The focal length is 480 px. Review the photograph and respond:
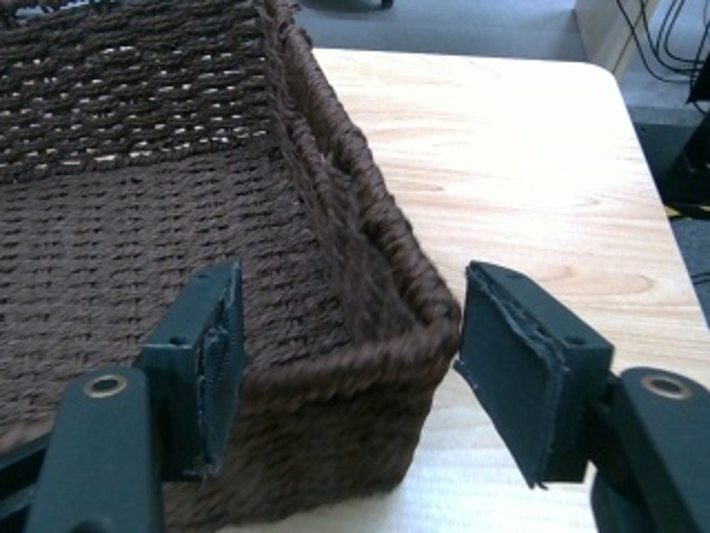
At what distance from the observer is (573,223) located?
1.010 ft

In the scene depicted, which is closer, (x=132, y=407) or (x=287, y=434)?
(x=132, y=407)

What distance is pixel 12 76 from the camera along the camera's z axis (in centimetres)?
27.0

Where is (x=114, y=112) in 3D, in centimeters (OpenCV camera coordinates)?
(-15.4, -9.9, 29.6)

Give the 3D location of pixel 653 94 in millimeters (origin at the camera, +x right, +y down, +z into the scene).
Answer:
(881, -511, 1502)

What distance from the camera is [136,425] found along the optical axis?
0.191ft

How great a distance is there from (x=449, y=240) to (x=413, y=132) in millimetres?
110

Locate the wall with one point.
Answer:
(356, 176)

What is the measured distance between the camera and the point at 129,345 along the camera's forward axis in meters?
0.233

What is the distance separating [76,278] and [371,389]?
19.8cm

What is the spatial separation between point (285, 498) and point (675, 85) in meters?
1.762

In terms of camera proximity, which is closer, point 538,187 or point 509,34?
point 538,187

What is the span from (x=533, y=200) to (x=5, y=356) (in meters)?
0.315

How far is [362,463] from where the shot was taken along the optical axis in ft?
0.590

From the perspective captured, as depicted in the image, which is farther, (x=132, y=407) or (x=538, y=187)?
(x=538, y=187)

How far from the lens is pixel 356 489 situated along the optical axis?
197 mm

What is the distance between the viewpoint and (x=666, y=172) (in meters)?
1.257

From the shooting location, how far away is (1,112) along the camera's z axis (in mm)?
279
